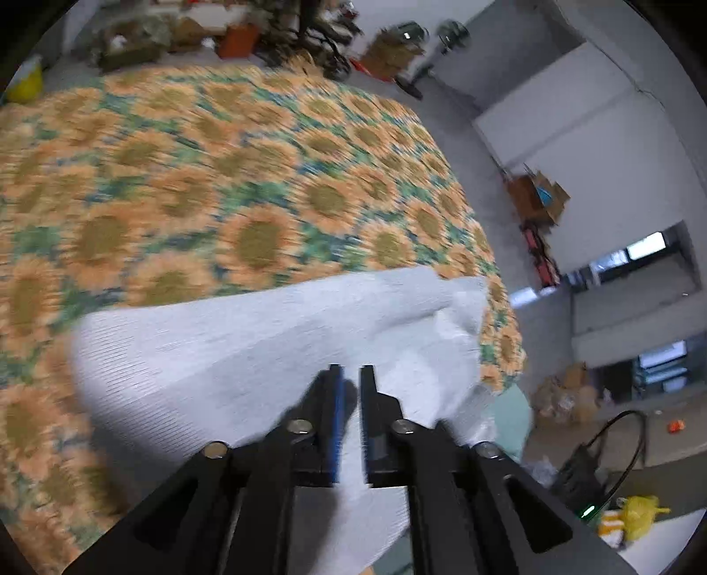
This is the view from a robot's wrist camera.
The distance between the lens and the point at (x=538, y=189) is 206.9 cm.
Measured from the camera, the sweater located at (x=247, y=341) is 13.6 cm away.
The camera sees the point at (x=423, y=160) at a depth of 40.1 cm.
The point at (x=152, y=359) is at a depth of 10.0 cm.
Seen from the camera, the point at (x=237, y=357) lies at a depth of 13.0 cm.
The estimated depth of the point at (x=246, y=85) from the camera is 25.9 cm.
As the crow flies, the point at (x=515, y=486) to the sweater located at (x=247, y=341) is 13.3 cm.
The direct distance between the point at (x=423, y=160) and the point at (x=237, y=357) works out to 42.1 cm.
